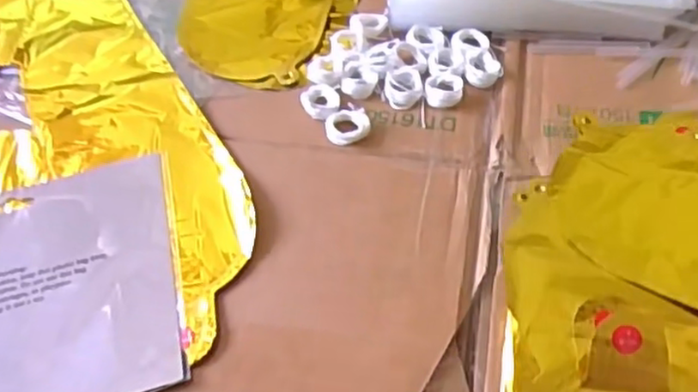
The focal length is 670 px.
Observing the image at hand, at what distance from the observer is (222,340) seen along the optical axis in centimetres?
38.8

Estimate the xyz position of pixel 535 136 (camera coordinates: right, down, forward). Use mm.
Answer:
(127, -40, 446)

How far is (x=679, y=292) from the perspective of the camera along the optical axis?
14.37 inches

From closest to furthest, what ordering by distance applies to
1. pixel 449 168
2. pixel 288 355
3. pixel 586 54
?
pixel 288 355, pixel 449 168, pixel 586 54

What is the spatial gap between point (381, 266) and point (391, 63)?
169mm

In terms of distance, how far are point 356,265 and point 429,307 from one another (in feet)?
0.167

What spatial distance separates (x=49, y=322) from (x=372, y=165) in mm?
218

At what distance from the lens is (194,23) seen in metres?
0.546

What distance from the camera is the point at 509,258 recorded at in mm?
392

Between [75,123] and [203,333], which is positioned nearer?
[203,333]

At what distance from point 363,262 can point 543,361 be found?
4.67 inches

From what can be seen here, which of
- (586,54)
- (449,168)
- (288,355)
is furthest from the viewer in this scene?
(586,54)

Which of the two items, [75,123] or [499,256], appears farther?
[75,123]

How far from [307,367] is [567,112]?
0.247 metres

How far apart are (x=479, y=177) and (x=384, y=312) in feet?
0.377

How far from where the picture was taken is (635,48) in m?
0.481

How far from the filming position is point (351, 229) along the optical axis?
41.7 cm

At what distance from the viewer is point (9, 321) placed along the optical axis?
0.418m

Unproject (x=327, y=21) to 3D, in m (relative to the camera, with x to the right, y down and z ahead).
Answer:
(-0.016, -0.139, 0.546)

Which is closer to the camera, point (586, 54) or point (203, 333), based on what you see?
point (203, 333)

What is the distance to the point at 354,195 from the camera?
1.425ft

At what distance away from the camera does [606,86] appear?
0.465 metres

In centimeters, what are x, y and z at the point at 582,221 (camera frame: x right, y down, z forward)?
(14.4, 1.6, 40.0)
